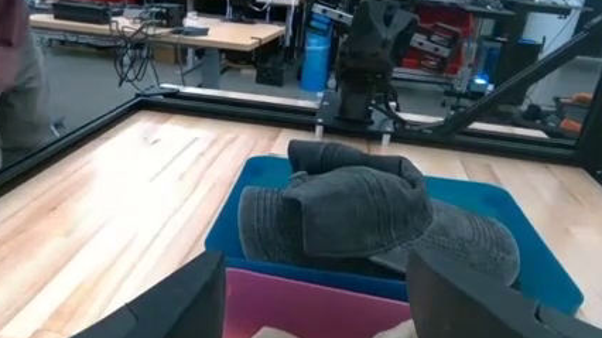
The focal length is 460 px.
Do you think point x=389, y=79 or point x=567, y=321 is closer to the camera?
Point x=567, y=321

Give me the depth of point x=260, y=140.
Approximately 76.5 centimeters

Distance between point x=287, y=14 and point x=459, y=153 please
Approximately 294.2 centimeters

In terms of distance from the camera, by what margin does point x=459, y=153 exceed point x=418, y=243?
Approximately 44.6 centimeters

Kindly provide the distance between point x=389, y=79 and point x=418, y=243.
Approximately 43.7 centimeters

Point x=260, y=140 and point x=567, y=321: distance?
Approximately 70.8 centimeters

